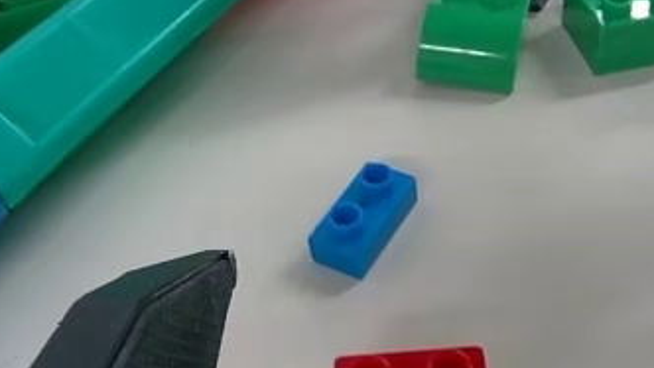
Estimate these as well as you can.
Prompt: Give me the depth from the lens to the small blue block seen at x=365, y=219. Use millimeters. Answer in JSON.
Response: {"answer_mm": 197}

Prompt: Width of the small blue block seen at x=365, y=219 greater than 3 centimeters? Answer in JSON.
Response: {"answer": false}

